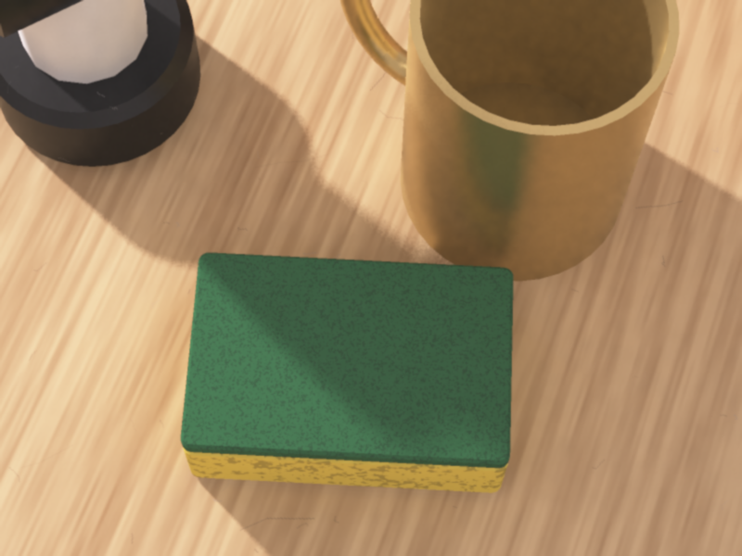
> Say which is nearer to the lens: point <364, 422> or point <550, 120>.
point <364, 422>
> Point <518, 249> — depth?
51.7 centimetres
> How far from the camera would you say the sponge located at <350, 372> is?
49.1 centimetres
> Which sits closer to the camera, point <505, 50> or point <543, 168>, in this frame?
point <543, 168>
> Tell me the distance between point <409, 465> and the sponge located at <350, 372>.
3.3 centimetres
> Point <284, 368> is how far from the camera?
49.1 centimetres
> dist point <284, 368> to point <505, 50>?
13.8 centimetres
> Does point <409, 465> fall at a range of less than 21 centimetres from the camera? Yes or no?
no
